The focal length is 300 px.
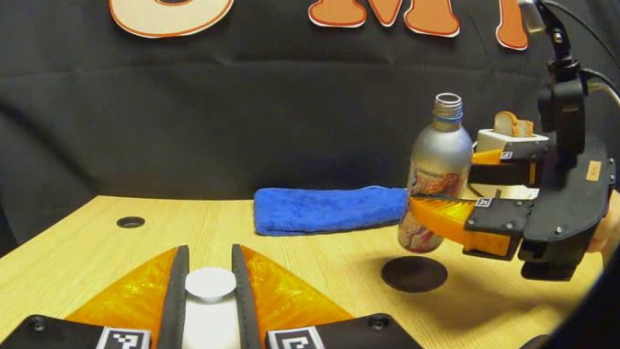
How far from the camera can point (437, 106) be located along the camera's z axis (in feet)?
0.887

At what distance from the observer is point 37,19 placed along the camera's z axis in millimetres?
325

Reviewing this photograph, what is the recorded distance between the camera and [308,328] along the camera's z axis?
8.2cm

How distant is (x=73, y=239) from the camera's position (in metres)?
0.367

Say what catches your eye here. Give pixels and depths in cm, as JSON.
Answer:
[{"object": "folded blue towel", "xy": [327, 209], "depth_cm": 56.6}, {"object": "white teacup lid", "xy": [210, 284], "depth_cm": 11.0}, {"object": "coaster", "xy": [414, 273], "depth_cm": 38.9}, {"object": "wooden table", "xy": [74, 259], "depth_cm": 31.8}]

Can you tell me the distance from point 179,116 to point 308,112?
0.260 metres

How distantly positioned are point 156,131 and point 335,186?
410 millimetres

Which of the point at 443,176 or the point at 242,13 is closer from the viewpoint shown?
the point at 443,176

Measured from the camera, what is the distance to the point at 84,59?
1.349 ft

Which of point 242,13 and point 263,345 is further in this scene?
point 242,13

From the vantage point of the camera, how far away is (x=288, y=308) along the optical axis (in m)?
0.101

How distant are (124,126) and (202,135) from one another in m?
0.166

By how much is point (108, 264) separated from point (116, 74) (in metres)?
0.412

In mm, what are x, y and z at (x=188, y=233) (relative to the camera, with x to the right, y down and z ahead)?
(-205, 124, 479)

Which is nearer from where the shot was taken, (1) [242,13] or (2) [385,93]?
(1) [242,13]

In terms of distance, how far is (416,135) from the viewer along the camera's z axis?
2.119ft

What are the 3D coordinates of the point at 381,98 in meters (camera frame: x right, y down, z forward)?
(0.159, -0.170, 0.600)

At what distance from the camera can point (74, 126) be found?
0.455 m
